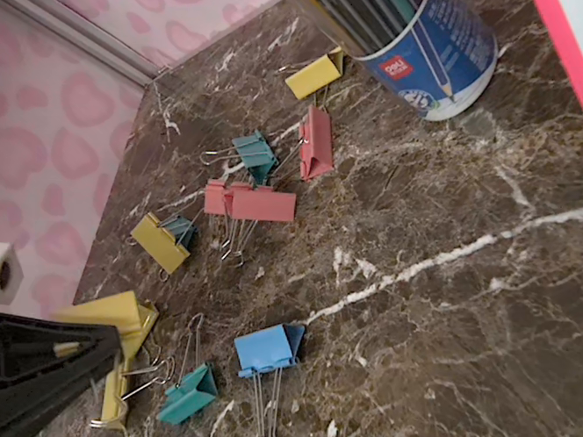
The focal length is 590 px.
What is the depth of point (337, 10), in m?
0.308
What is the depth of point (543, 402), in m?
0.262
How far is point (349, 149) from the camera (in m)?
0.433
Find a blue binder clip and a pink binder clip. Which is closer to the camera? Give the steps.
Blue binder clip: at (253, 146), depth: about 51.2 cm
Pink binder clip: at (318, 124), depth: about 45.2 cm
Comparison: 45.2 < 51.2
Closer: pink binder clip
